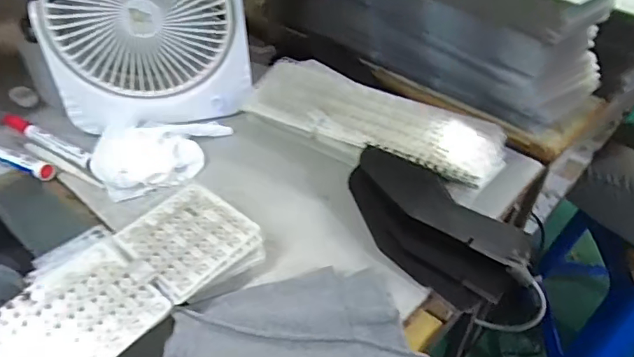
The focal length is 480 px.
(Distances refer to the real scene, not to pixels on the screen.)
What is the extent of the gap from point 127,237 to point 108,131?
18.2 centimetres

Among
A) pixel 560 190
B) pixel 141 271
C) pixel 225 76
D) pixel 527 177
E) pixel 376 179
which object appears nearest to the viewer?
pixel 141 271

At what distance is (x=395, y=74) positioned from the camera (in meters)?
0.611

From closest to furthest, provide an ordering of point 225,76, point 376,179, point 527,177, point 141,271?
1. point 141,271
2. point 376,179
3. point 527,177
4. point 225,76

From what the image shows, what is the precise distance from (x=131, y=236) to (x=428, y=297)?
230 mm

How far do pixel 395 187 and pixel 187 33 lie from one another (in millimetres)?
262

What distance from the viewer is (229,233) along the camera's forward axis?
375 mm

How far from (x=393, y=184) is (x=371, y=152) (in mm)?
40

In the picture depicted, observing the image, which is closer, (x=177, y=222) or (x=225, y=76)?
(x=177, y=222)

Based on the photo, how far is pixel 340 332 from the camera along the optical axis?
1.097 feet

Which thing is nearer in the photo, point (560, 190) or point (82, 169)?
point (82, 169)

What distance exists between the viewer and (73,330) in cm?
31.1

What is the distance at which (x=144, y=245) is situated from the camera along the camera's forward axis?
1.185 feet

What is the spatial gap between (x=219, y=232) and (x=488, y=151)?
0.794 feet

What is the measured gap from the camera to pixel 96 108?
1.623 ft

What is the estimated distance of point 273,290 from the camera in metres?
0.363

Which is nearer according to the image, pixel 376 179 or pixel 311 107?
pixel 376 179

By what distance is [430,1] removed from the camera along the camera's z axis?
0.524 m

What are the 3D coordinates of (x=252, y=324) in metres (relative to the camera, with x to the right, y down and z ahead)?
(-0.046, 0.103, 0.342)

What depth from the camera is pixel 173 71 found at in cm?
50.2

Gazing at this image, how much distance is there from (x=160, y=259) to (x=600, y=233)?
90.3 cm

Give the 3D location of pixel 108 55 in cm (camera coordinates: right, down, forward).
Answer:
(-20.5, -12.1, 47.6)

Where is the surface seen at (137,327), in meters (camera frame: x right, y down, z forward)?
(-0.119, 0.099, 0.320)
